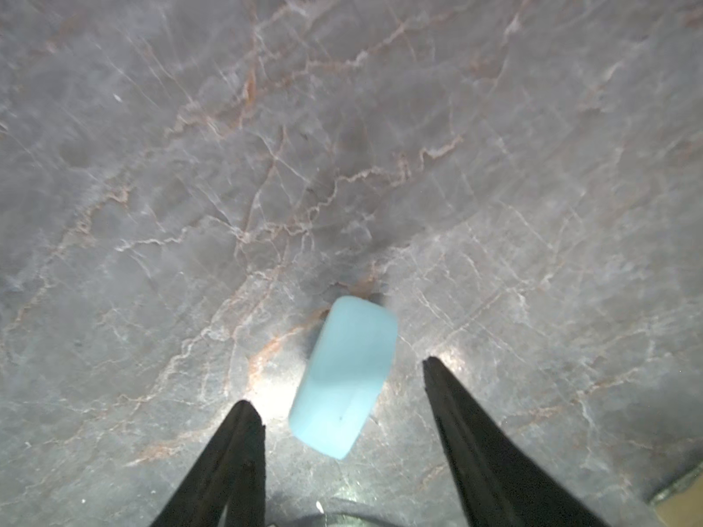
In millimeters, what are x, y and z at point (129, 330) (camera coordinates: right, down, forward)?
(-110, 31, 141)

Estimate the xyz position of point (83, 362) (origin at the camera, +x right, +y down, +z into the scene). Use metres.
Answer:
(-0.134, 0.046, 0.142)

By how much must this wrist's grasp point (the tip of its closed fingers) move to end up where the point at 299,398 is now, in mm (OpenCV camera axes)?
(-17, -1, 18)

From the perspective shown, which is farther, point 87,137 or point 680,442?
point 680,442

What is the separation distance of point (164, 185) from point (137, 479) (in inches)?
5.57

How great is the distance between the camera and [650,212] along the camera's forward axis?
14.5 cm

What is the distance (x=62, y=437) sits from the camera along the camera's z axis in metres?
0.146

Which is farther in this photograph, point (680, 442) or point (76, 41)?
point (680, 442)

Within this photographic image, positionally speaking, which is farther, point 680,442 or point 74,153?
point 680,442

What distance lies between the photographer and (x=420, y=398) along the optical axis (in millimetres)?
151

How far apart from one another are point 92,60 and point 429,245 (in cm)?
17.3

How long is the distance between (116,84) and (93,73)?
0.036 feet

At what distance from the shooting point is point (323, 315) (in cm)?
14.4

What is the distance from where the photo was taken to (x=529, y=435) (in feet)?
0.508

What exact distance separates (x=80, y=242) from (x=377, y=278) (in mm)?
143

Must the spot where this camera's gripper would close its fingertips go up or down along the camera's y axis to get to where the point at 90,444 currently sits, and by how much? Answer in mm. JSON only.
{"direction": "down", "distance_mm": 37}

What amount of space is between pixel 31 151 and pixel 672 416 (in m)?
0.334

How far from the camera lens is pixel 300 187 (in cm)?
13.7

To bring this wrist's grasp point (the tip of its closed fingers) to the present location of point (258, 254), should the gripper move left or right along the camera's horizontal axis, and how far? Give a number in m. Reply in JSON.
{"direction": "left", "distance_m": 0.042}

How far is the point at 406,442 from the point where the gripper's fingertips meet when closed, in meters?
0.074

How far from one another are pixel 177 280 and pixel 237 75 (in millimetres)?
93

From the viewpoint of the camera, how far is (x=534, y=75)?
0.447 feet

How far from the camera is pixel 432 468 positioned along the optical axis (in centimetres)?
15.5

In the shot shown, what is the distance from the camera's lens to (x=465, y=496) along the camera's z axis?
0.074 m

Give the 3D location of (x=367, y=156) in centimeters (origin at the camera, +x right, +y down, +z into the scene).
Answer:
(0.7, -4.6, 13.7)
